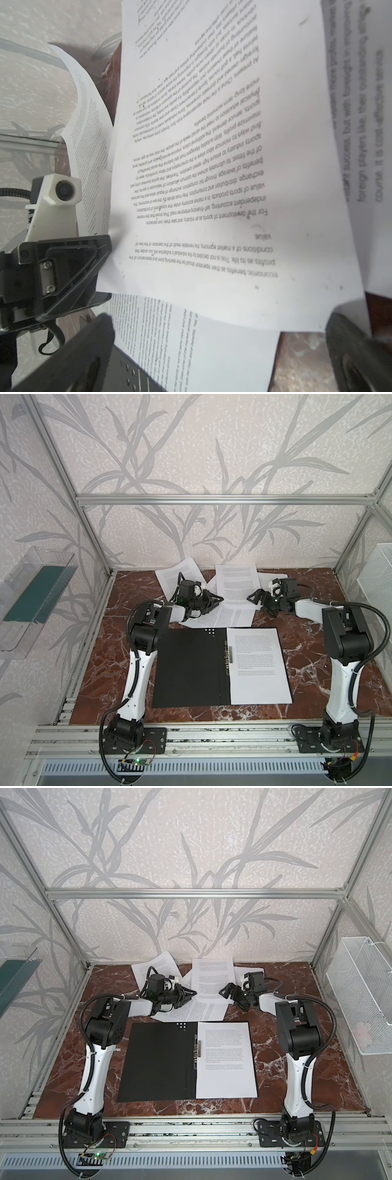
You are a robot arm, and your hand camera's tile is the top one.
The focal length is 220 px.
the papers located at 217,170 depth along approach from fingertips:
75 mm
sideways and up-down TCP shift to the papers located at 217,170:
Right by 2 mm, up by 38 mm
